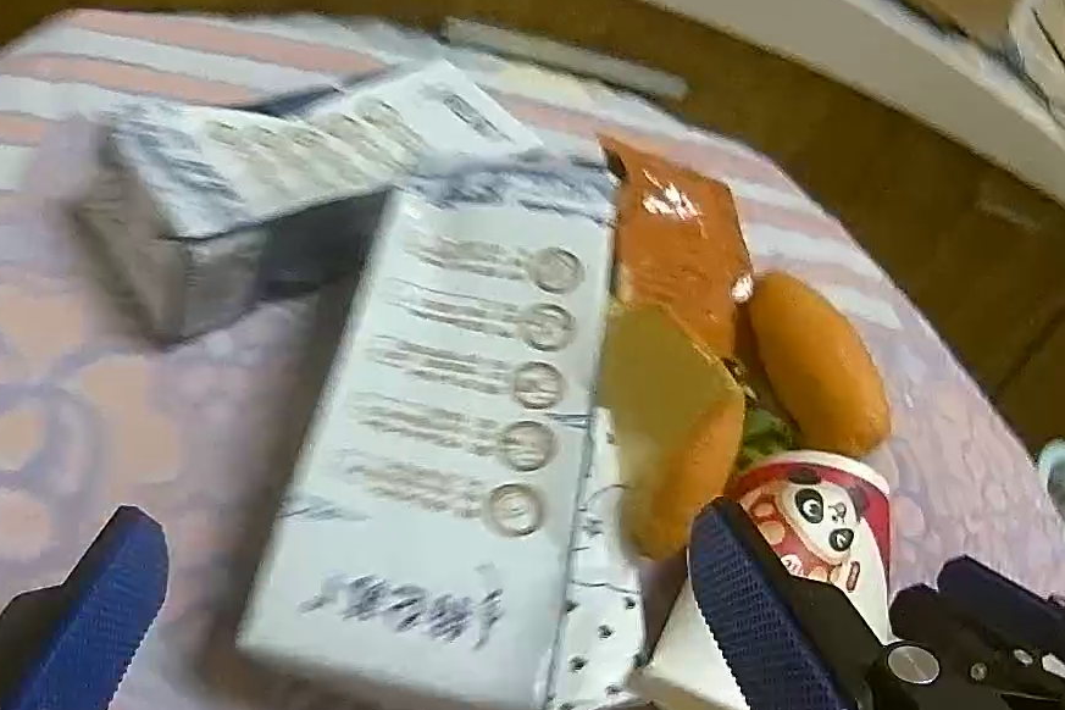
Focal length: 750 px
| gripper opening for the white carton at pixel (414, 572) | 5 cm. |
